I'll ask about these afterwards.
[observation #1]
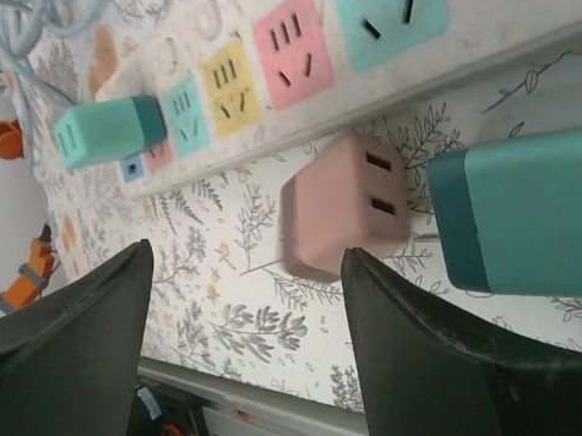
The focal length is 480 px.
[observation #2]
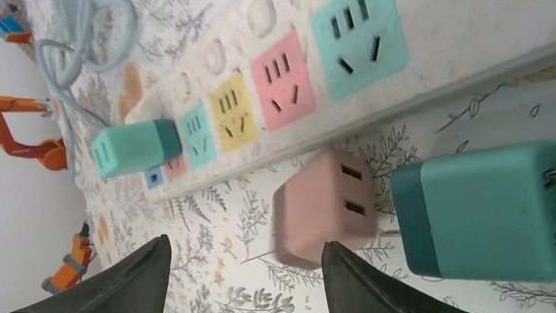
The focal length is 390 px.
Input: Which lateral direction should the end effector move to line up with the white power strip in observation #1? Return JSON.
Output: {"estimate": "right"}
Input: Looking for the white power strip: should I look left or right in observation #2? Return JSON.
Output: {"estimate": "right"}
